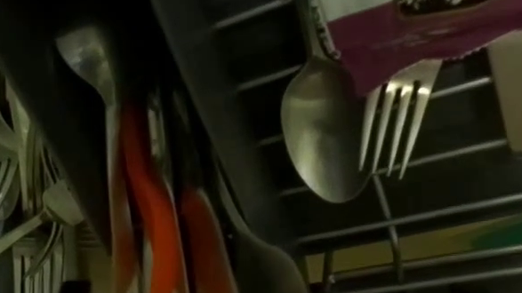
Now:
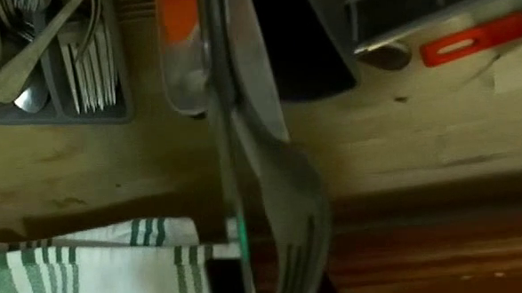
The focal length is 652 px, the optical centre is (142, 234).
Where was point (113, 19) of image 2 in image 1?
[72, 244]
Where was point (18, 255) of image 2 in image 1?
out of view
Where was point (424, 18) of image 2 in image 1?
out of view
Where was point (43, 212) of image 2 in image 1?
out of view
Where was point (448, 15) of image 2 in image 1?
out of view
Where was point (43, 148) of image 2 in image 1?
out of view
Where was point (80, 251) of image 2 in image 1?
out of view
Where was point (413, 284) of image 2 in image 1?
out of view
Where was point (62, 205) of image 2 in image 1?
out of view
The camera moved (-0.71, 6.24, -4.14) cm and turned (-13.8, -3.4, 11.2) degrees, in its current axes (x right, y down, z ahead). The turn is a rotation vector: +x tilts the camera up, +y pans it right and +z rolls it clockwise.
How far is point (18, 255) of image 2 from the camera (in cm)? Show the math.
Same point in image 1: out of view, so can't triangulate
Depth: about 51.9 cm
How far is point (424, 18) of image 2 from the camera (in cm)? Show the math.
Same point in image 1: out of view, so can't triangulate
Depth: about 31.5 cm
